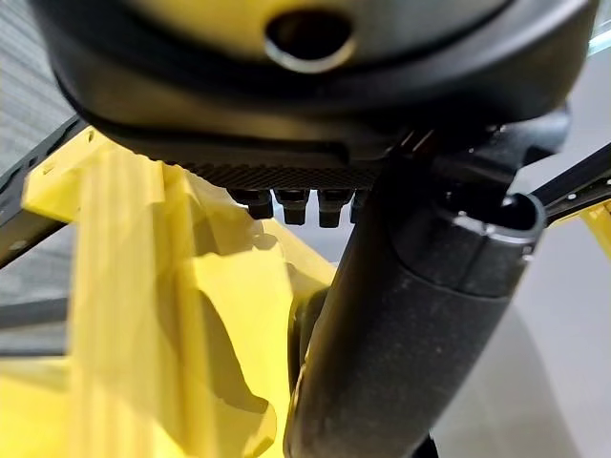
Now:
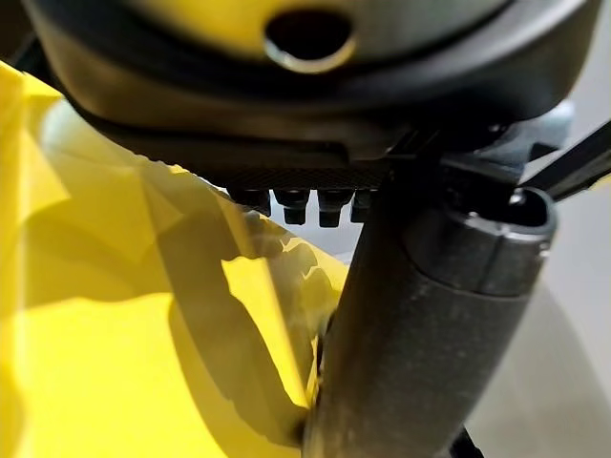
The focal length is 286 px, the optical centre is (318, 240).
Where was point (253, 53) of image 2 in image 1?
on the gripper
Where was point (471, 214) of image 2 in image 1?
on the gripper
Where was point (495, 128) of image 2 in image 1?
on the gripper
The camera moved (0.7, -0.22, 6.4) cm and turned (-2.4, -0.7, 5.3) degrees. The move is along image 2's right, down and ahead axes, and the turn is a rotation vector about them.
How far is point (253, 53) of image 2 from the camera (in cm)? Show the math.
Same point in image 1: it moves with the camera, so can't triangulate
Depth by eye ≈ 4.2 cm
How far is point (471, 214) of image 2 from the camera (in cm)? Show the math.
Same point in image 1: it moves with the camera, so can't triangulate
Depth by eye ≈ 5.3 cm
